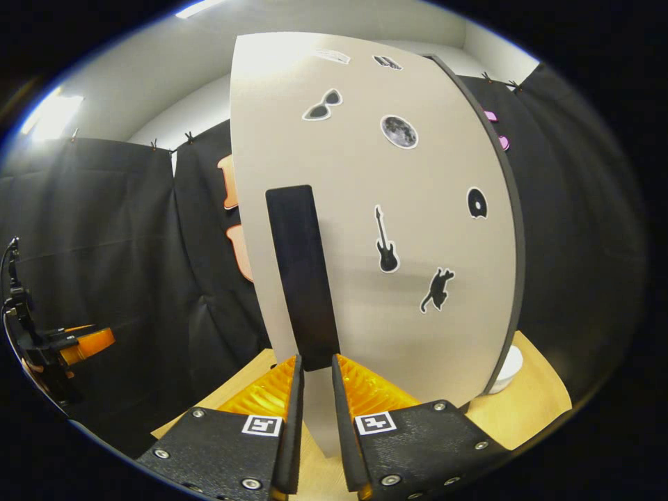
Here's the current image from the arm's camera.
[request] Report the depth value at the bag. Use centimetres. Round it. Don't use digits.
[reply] not visible
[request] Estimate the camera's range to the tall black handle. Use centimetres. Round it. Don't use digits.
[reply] thirteen centimetres
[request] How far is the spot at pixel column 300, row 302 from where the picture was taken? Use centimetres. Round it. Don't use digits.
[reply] thirteen centimetres
